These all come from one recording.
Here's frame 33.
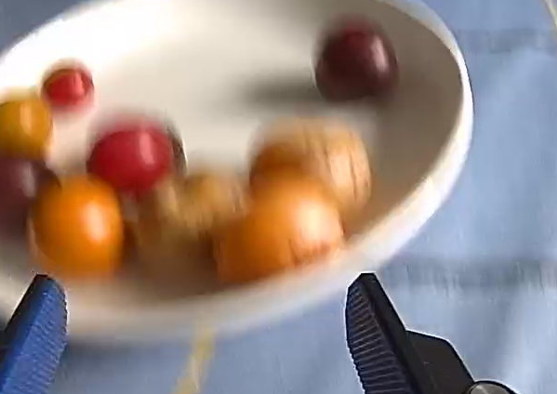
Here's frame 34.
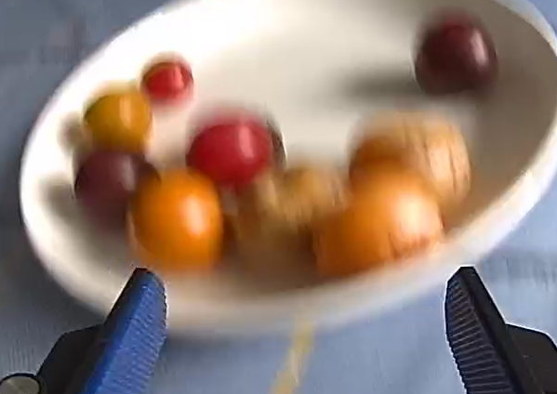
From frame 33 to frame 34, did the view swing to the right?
No
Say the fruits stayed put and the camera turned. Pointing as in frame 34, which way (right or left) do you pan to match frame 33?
Right
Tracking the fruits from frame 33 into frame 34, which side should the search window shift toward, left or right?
Right
